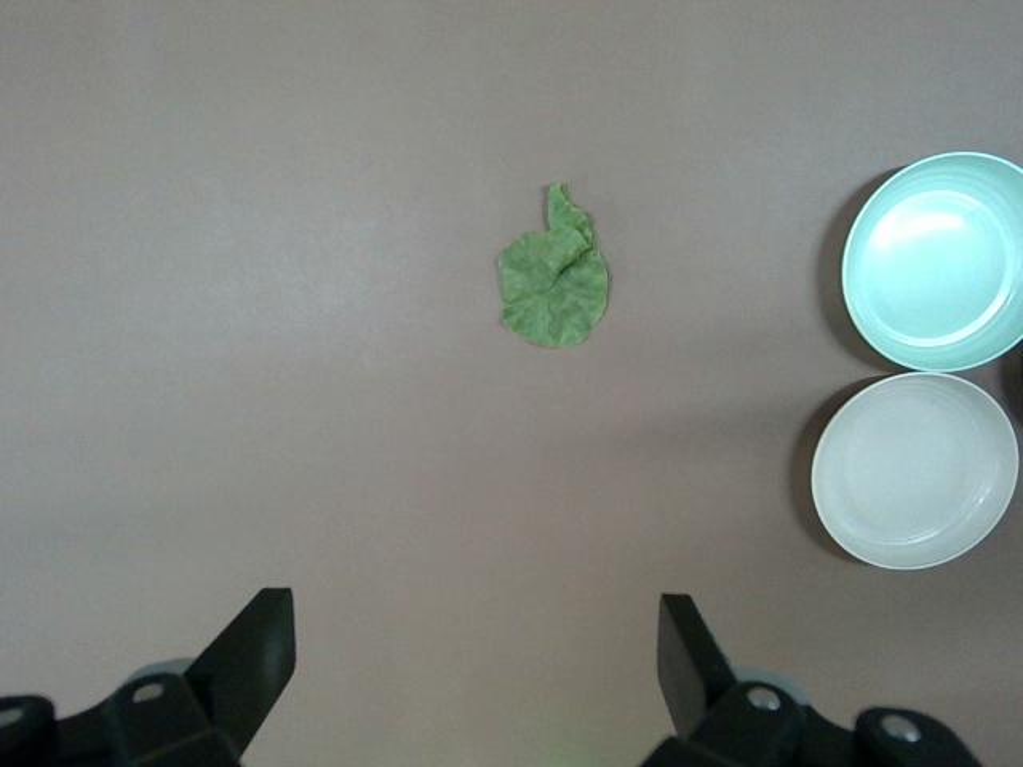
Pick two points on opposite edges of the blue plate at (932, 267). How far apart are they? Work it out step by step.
Physical size ≈ 19.3 cm
Edges: (932, 157), (932, 369)
Apparent size = 369 − 157 = 212 px
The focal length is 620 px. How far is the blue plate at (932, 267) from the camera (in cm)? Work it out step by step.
Distance from the camera = focal length × physical size / apparent size = 620 × 19.3 / 212 = 56.4 cm
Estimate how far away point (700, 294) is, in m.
0.59
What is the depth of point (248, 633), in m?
0.13
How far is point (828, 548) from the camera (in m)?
0.63
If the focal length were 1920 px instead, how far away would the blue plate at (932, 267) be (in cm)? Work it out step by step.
Distance from the camera = focal length × physical size / apparent size = 1920 × 19.3 / 212 = 174.8 cm
